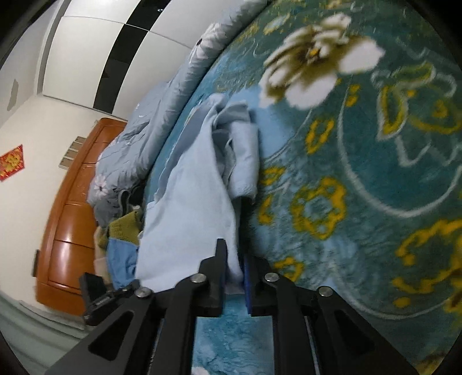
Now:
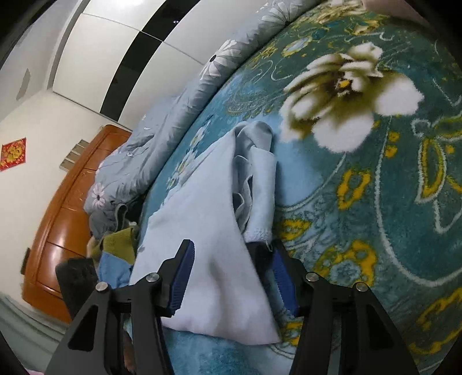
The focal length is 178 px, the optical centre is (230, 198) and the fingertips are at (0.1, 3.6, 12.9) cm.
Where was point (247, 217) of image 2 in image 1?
[232, 177]
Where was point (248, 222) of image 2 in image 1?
[233, 181]
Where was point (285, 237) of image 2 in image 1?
[264, 183]
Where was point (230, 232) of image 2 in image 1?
[219, 196]
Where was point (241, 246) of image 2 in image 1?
[228, 206]
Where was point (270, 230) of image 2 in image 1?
[255, 185]
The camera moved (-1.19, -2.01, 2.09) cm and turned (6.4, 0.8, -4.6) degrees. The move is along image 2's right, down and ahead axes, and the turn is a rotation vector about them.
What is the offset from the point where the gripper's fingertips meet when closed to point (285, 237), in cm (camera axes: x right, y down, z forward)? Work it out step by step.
In image 1: (264, 183)
Lens distortion: too large to triangulate
Depth by eye ≈ 11.6 cm
Right of the camera ≈ 3.8 cm
Down from the camera ≈ 2.7 cm
From the fingertips = (right, down, depth) - fingertips = (3.8, 2.7, 11.6) - (0.1, 3.6, 12.9) = (3.7, -0.9, -1.3) cm
If I closed now, would that point be between the fingertips? maybe
